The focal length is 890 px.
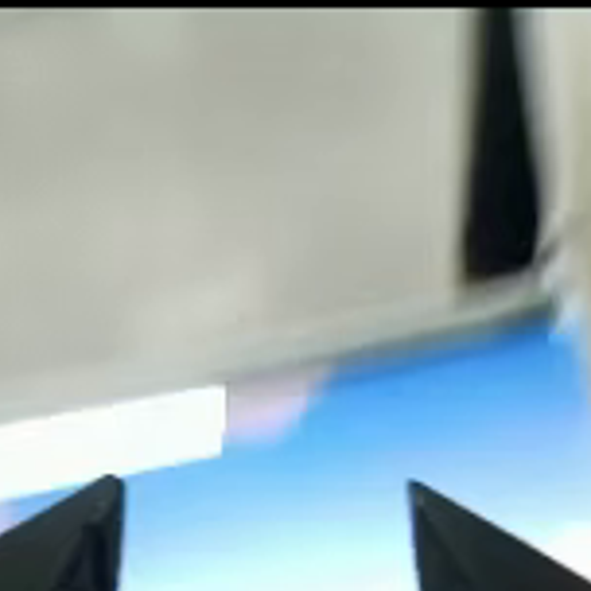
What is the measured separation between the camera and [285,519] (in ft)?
2.442

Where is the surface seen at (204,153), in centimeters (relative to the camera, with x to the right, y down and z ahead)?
(-6.3, -9.7, 62.4)

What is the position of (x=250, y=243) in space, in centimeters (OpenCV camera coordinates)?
(-3.2, -3.7, 63.6)

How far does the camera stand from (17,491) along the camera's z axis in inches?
26.70

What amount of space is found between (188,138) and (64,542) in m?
0.518

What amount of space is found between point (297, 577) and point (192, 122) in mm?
397

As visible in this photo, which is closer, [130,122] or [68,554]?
[68,554]

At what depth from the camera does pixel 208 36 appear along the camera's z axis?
61.2 cm

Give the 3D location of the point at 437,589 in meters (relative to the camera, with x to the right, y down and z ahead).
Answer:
(0.023, 0.048, 0.143)

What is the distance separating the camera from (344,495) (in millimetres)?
739

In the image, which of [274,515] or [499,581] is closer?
[499,581]

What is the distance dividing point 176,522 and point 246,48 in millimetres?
384

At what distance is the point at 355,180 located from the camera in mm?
621

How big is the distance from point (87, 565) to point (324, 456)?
59.6 cm

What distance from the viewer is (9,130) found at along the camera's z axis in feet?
2.071

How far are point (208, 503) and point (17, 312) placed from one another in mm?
225

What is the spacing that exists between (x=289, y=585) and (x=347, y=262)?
0.307 m

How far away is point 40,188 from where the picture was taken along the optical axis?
0.636 m

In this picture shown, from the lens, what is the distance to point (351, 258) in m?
0.639

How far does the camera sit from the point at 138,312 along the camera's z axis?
2.139 feet

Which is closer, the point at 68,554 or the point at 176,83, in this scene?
the point at 68,554
